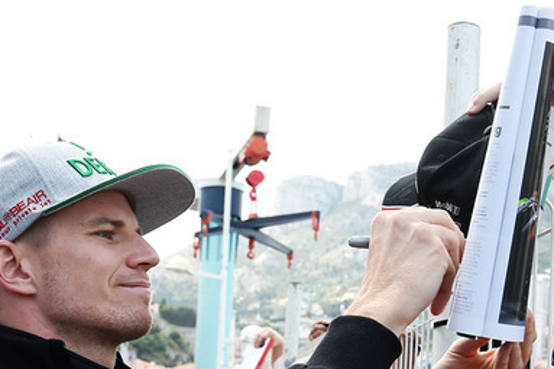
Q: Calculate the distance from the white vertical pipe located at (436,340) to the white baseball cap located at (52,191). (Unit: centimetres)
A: 52
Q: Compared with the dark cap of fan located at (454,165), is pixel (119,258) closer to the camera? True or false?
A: False
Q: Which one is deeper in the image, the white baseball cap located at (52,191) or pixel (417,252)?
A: white baseball cap located at (52,191)
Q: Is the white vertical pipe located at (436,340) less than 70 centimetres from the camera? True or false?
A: False
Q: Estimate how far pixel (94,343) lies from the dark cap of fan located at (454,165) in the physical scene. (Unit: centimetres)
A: 49
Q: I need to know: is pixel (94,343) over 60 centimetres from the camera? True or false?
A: True
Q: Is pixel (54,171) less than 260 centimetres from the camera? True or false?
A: True
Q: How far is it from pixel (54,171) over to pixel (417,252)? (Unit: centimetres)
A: 50
